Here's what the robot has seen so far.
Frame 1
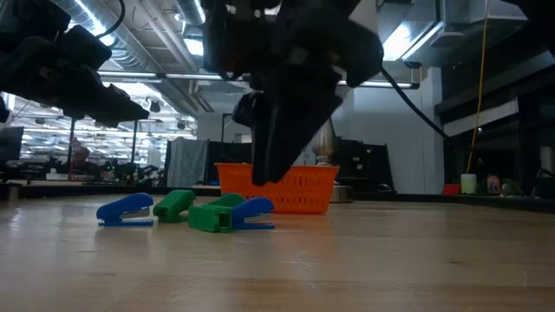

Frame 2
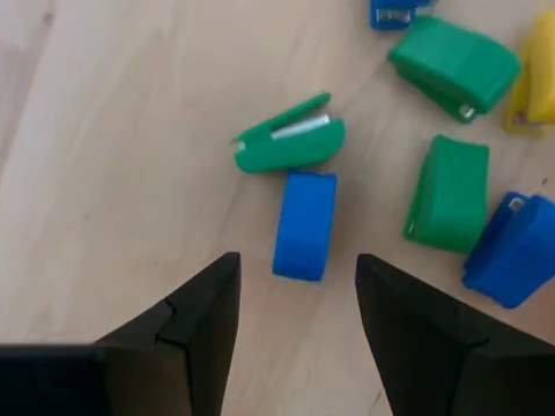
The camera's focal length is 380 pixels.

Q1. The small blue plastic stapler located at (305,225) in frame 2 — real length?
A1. 3.7 cm

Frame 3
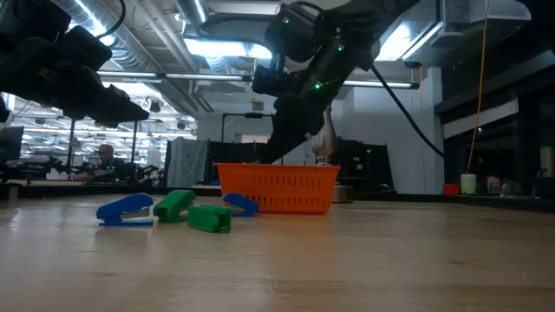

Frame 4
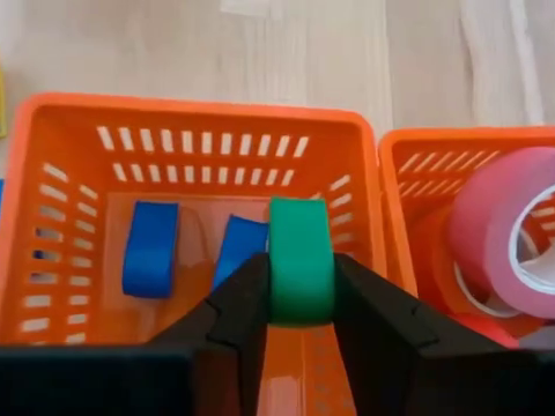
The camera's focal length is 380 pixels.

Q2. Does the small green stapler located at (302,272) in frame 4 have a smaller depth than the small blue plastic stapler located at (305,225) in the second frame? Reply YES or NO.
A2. YES

